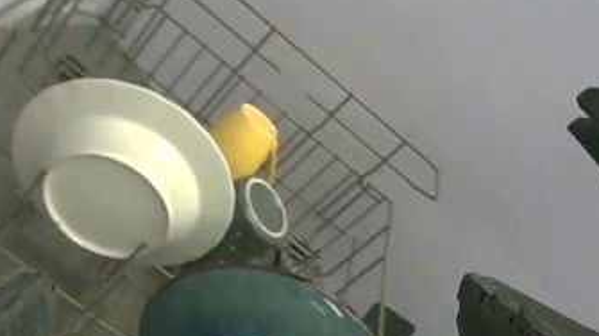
Tell me the distance from the viewpoint to the white plate.
A: 33.0cm
B: 18.8cm
C: 10.7cm
D: 58.0cm
Answer: D
I'd like the distance from the camera to the yellow mug.
A: 82.2cm
B: 180.8cm
Answer: A
the white plate, width
A: 58.7cm
B: 28.4cm
C: 19.7cm
D: 40.8cm
Answer: C
how far between the yellow mug at [244, 134] and the white plate at [165, 188]
A: 37.7cm
B: 25.6cm
C: 17.4cm
Answer: B
